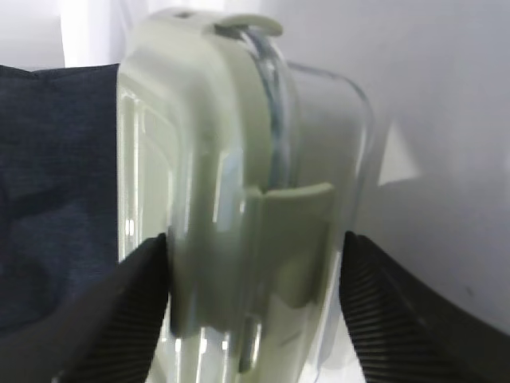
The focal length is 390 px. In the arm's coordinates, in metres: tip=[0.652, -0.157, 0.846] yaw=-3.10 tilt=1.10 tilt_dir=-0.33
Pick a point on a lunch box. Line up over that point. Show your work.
Lunch box: at (240, 207)
Spot straight below the gripper: (345, 242)
Gap right in the picture ≈ 0.027 m (measured parallel to the ground, though from here the point appears left of the landing spot)
Gap up in the picture ≈ 0.022 m
Picture right, in the arm's axes = (cos(yaw), sin(yaw)) = (cos(-3.10), sin(-3.10)) = (-0.999, -0.042)
Picture up, in the arm's axes = (-sin(yaw), cos(yaw)) = (0.042, -0.999)
Move = gap right × picture right + gap up × picture up = 0.027 × (-0.999, -0.042) + 0.022 × (0.042, -0.999) = (-0.026, -0.023) m
New position = tip + move = (0.652, -0.157) + (-0.026, -0.023) = (0.626, -0.180) m
Length of the move = √((-0.026)² + (-0.023)²) = 0.035 m
Already lined up (within 0.02 m)? 0.035 ≥ 0.02, so no
